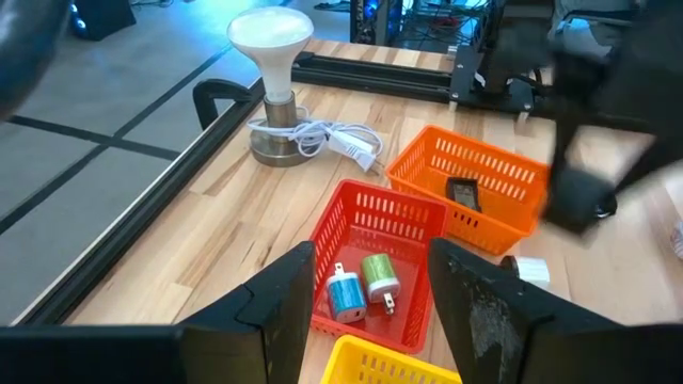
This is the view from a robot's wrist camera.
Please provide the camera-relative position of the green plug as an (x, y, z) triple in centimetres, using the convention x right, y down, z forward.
3.2, 7.2, 30.8

